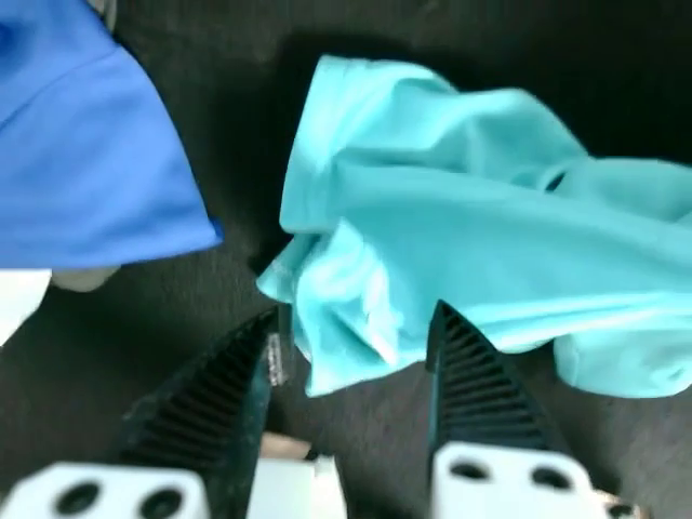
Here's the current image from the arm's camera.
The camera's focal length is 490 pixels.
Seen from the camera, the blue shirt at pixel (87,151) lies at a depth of 22 centimeters.
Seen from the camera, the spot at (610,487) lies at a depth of 27 centimeters.
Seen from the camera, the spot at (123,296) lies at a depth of 25 centimeters.
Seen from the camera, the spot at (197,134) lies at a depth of 23 centimeters.
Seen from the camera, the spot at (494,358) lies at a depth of 10 centimeters.
